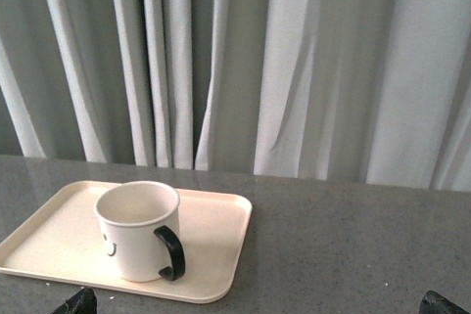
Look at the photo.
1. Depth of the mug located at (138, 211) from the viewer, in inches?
roughly 19 inches
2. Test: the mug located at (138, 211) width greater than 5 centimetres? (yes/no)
yes
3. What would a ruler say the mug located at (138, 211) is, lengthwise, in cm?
roughly 12 centimetres
